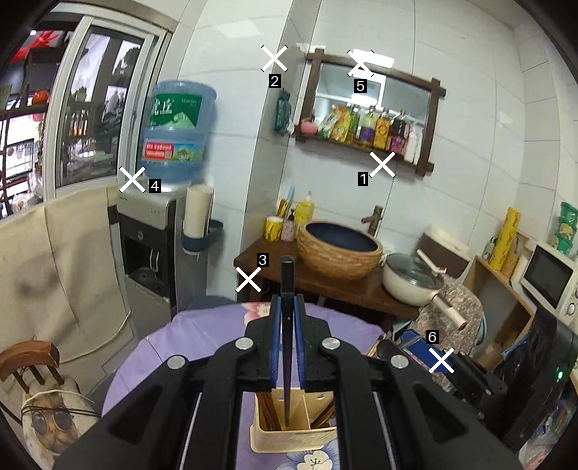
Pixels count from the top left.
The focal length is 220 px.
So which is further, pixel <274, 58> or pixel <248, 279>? pixel <248, 279>
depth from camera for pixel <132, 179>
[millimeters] 792
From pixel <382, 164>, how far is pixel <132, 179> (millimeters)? 1240
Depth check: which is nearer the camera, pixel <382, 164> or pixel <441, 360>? pixel <441, 360>
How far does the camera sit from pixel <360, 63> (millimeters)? 833
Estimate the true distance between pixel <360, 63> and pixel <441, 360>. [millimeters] 1291
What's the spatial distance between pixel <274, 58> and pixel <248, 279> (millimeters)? 1004
